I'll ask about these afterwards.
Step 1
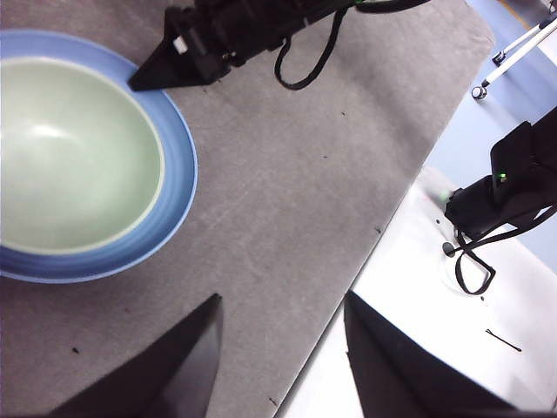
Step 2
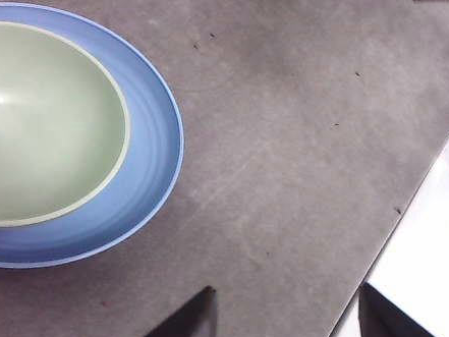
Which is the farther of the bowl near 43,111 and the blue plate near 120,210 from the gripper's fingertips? The bowl
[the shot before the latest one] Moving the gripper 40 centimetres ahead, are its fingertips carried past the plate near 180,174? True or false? True
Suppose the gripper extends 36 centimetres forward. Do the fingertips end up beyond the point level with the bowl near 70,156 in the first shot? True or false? True
